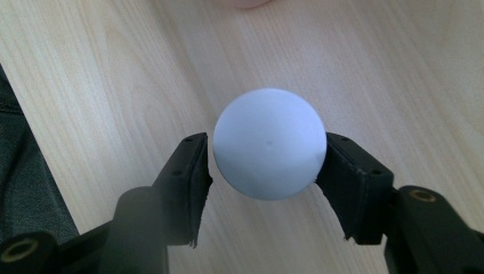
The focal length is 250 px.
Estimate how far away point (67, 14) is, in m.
0.146
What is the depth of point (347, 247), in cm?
14.5
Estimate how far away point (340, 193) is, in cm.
8.2
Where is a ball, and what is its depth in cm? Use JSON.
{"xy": [269, 134], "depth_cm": 8.0}
